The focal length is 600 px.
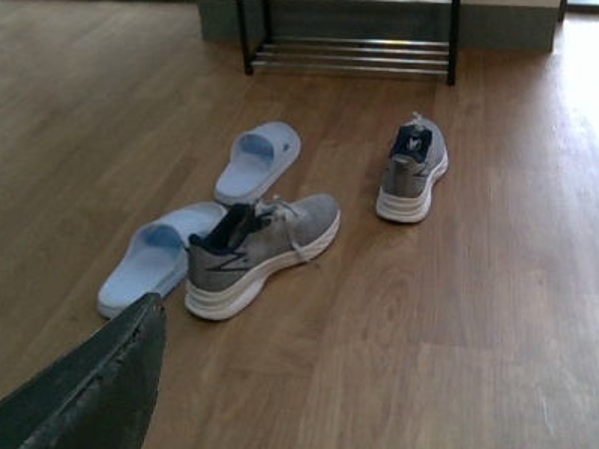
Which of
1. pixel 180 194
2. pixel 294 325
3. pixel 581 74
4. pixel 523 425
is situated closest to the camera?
pixel 523 425

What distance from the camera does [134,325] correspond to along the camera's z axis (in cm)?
9.2

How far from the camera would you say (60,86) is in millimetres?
1516

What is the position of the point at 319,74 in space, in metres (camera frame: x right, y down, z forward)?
(0.050, -0.378, 1.486)

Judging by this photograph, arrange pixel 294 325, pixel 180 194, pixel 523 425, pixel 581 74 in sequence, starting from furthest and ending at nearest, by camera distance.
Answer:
pixel 581 74 → pixel 180 194 → pixel 294 325 → pixel 523 425

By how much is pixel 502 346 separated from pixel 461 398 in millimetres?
97

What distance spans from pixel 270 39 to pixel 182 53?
0.809 feet

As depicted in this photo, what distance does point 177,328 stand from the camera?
81.7 cm

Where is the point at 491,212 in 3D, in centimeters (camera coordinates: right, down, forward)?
(31.9, -2.0, 96.7)

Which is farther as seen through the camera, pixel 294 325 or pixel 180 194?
pixel 180 194

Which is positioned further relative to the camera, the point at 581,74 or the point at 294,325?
the point at 581,74

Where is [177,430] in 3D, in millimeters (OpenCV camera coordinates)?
(-134, 229, 703)

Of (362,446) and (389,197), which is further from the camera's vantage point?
(389,197)

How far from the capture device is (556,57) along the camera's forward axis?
147.9cm

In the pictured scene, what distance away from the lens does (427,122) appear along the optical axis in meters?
1.025

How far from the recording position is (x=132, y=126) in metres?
1.314

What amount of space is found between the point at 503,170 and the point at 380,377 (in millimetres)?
523

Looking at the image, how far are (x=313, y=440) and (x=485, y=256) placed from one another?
38.3cm

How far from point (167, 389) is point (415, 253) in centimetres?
39.4

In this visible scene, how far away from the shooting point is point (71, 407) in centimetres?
7.8

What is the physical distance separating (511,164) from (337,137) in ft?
1.157

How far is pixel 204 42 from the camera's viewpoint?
1.722 m

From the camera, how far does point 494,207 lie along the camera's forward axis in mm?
974
